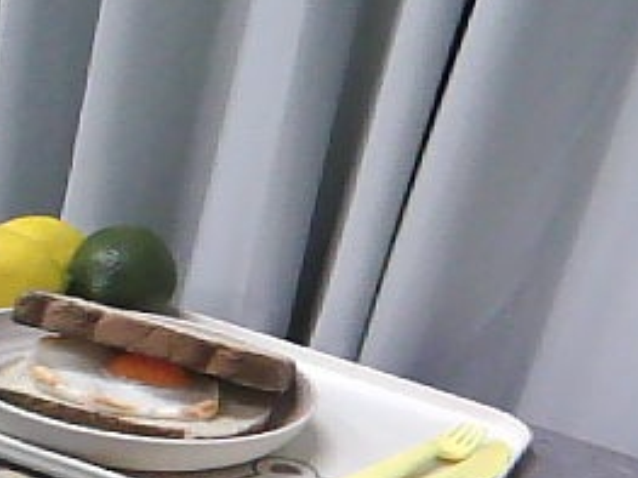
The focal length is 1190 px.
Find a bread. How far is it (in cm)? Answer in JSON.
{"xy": [171, 338], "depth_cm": 62.0}
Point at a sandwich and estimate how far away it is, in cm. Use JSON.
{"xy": [105, 367], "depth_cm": 63.0}
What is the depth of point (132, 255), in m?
0.76
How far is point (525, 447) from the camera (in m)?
0.73
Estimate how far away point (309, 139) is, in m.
0.83
